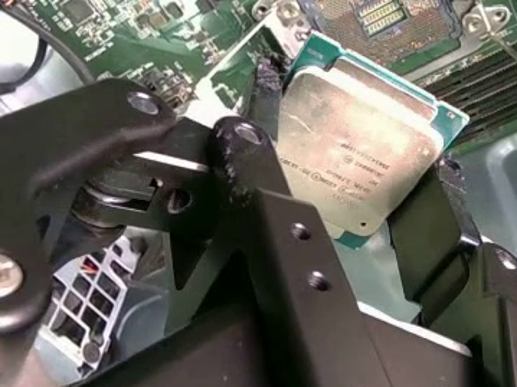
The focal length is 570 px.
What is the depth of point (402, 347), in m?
0.087
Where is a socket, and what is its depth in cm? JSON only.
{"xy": [376, 10], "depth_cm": 25.9}
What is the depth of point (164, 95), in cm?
28.8
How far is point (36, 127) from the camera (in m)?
0.087
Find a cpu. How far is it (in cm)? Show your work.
Pixel: (354, 156)
Edges: (280, 106), (415, 184)
Size in the image = sqrt((415 - 280)^2 + (184 - 106)^2) = 156 px
Physical size: about 4.1 cm
Distance = focal length * physical size / size in the image = 570 * 4.1 / 156 = 15.0 cm
